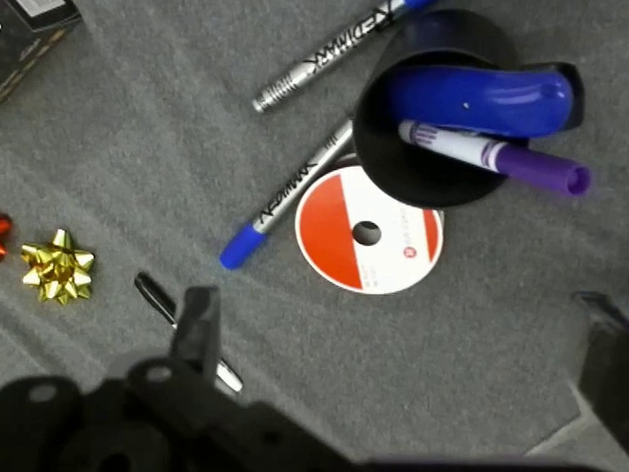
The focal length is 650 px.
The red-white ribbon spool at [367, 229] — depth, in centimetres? Somewhere near 44.3 cm.
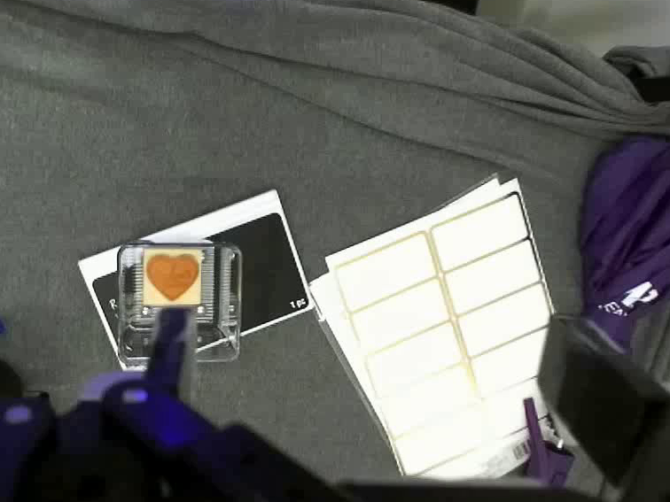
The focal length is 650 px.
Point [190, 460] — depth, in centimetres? Somewhere near 8.8 cm.
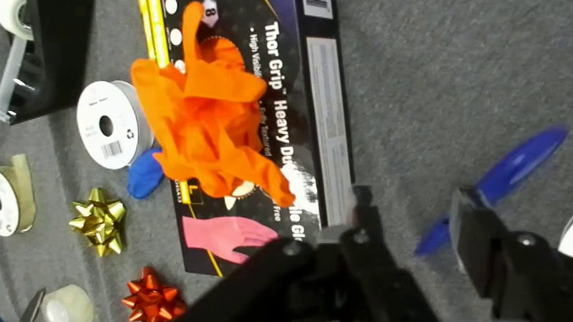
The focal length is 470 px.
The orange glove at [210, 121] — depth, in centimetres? Somewhere near 28.4 cm.
